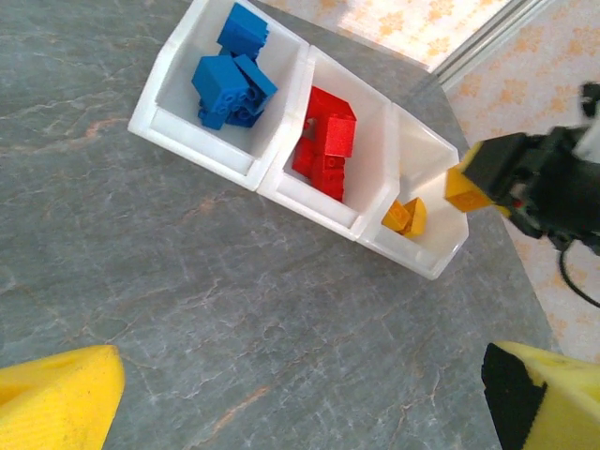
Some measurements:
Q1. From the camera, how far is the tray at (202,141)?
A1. About 31.8 cm from the camera.

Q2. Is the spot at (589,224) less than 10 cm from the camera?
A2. no

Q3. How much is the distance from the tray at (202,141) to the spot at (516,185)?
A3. Around 26.4 cm, point to point.

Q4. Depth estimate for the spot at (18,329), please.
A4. It's 23.0 cm away.

